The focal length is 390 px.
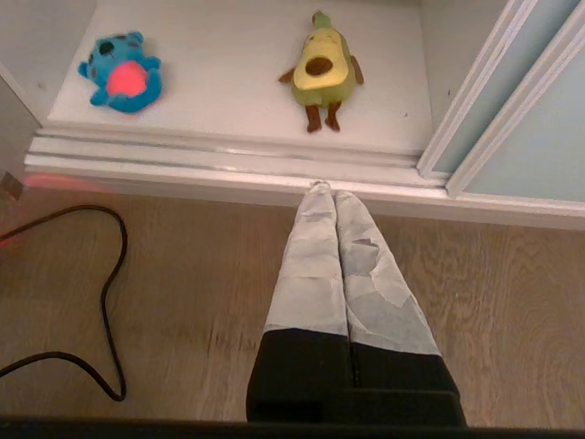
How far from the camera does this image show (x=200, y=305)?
0.698 metres

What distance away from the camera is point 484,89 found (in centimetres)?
54.0

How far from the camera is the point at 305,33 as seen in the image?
2.901ft

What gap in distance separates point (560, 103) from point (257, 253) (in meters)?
0.529

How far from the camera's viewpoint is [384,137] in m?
0.774

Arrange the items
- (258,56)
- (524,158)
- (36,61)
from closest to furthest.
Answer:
(524,158)
(36,61)
(258,56)

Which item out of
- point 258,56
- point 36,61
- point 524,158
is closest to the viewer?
point 524,158

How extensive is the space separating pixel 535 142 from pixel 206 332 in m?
0.610

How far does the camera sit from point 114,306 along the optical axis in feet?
2.267

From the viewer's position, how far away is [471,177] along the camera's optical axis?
0.665 meters

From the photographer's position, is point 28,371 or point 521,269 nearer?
point 28,371

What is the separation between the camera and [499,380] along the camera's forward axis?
667mm

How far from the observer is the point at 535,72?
18.71 inches

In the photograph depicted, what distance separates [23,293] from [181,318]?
0.287 metres

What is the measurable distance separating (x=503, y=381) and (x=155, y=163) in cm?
73.7

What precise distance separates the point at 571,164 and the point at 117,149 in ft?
2.606

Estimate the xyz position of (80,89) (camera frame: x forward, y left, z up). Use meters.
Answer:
(0.792, 0.431, 0.262)

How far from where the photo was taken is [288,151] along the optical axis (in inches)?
29.86

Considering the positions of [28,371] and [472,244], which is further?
[472,244]

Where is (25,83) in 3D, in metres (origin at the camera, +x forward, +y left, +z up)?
(0.700, 0.480, 0.244)

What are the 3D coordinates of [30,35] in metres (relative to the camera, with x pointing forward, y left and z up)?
(0.696, 0.468, 0.329)

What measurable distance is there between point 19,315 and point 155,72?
500mm
